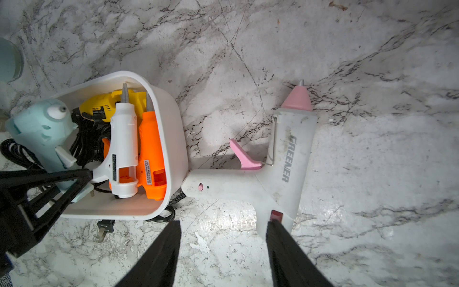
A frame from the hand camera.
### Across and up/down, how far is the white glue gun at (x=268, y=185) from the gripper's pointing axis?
Right: 46 mm and down: 28 mm

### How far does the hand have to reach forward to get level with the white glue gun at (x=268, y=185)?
69 mm

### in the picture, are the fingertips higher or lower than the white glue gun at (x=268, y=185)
Lower

